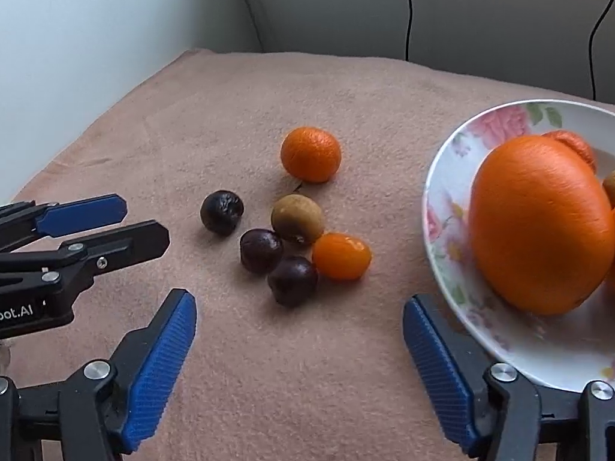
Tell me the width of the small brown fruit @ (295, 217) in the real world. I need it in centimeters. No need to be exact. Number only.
3

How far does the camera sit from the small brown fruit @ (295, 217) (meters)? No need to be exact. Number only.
0.19

